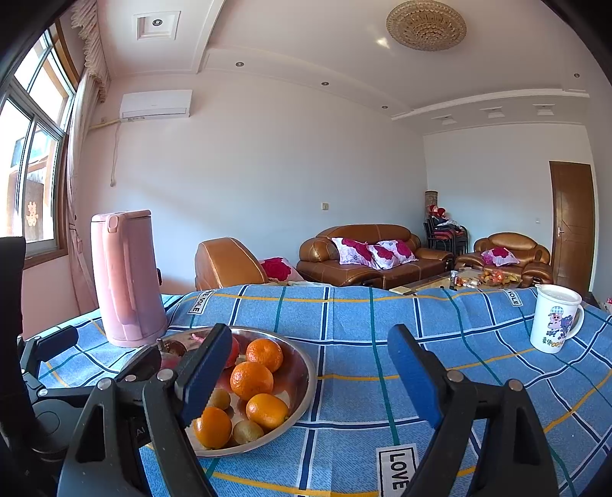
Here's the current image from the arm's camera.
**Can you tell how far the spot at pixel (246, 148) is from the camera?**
2355 mm

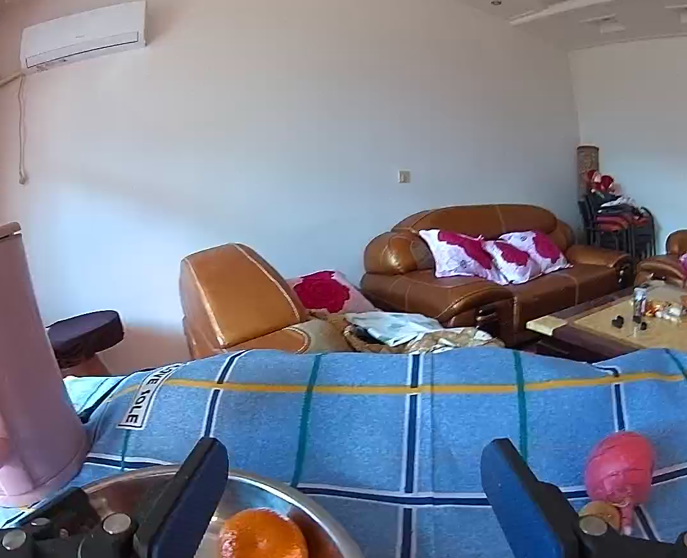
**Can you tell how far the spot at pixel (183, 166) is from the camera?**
2164 mm

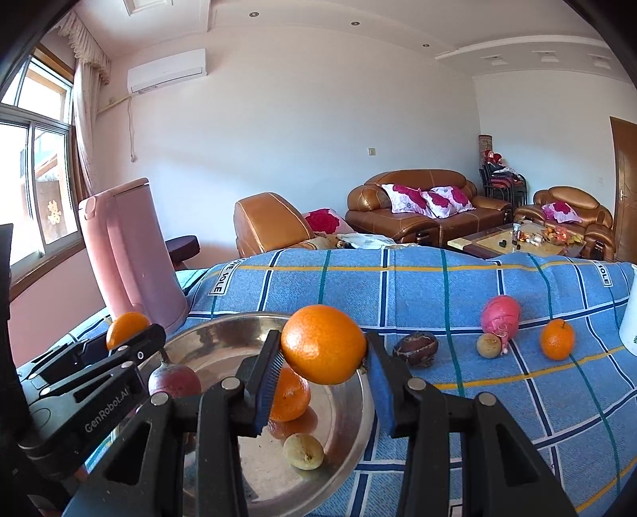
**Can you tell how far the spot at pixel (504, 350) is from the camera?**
185 mm

